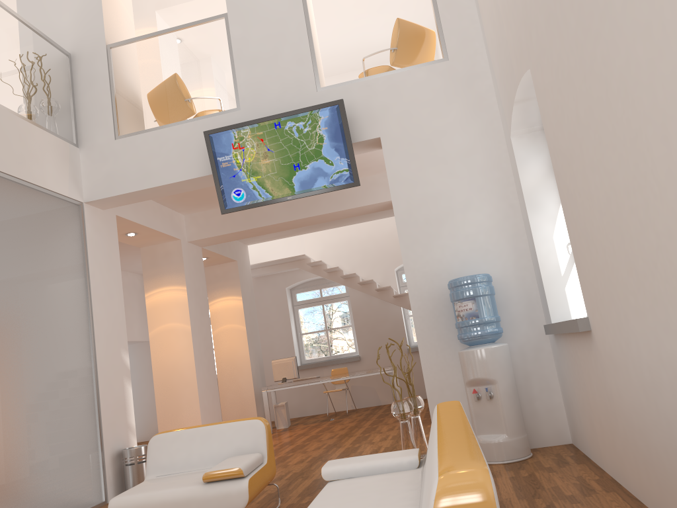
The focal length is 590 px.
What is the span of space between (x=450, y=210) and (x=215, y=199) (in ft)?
12.5

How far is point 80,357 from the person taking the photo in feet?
18.4

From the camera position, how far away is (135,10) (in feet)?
29.6

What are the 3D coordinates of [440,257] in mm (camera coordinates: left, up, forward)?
(-928, -33, 5326)

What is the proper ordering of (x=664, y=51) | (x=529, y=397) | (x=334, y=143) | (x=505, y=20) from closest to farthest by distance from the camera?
(x=664, y=51) → (x=505, y=20) → (x=529, y=397) → (x=334, y=143)

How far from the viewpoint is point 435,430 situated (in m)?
2.33

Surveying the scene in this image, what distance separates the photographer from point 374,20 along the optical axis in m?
5.81

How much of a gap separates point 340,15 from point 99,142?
9.28 feet

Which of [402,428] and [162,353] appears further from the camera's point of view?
[162,353]

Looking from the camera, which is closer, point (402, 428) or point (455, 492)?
point (455, 492)

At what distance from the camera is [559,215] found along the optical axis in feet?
16.0

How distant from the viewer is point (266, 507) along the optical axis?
14.3ft

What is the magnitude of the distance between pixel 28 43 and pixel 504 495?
5786 mm

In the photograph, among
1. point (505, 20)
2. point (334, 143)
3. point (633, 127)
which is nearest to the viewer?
point (633, 127)

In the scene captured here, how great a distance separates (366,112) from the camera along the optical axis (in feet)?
18.6

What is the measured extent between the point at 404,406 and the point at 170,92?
395 centimetres

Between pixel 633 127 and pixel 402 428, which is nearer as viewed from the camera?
pixel 633 127

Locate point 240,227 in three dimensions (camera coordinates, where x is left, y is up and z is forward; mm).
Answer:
(1401, 382, 8367)

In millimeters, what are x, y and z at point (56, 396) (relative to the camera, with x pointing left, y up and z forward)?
(2489, -1258, 5175)

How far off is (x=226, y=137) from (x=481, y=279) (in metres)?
2.74

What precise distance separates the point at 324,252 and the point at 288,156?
665 cm

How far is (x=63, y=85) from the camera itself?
6.18m

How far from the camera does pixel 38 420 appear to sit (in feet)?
16.1
